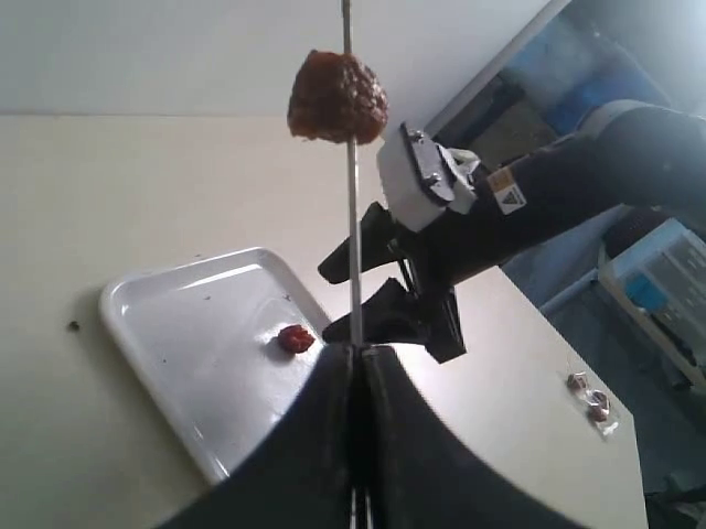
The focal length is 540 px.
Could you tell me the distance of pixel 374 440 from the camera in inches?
3.32

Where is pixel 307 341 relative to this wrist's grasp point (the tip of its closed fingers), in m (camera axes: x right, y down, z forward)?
(-0.036, 0.046, 0.298)

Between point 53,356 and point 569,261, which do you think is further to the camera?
point 569,261

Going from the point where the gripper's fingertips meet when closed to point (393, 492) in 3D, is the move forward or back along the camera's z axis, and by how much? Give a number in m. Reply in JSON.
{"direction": "back", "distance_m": 0.055}

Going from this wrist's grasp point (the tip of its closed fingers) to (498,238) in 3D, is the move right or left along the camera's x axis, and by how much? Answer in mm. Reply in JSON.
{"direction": "right", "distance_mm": 83}

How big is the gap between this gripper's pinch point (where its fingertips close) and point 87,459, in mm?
214

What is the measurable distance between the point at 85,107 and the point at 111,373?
241 mm

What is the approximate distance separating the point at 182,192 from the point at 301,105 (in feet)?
1.200

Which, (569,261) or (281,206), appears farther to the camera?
(569,261)

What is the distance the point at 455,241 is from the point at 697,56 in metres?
2.287

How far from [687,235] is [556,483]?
132.9cm

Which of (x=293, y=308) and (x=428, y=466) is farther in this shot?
(x=293, y=308)

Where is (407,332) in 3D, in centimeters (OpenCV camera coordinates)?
(3.3, 5.5, 32.2)

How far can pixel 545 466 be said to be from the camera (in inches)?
23.18

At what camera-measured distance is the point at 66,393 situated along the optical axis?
11.18 inches

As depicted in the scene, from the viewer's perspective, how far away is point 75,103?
43.1 centimetres

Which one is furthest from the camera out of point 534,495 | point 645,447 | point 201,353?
point 645,447

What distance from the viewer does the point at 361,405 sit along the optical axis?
0.338 ft

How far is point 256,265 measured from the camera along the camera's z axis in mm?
467

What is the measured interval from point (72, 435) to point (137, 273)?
0.115 m

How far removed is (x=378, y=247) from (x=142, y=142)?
252mm

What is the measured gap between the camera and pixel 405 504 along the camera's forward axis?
6.2 centimetres

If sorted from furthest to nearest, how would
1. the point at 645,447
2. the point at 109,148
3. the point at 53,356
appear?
the point at 645,447
the point at 109,148
the point at 53,356

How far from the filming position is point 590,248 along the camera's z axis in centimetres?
209.5

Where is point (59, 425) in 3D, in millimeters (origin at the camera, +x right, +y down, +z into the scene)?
(-144, 92, 271)

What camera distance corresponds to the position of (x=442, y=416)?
51.5 cm

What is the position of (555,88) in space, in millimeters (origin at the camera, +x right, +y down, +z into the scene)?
(919, -681, 2463)
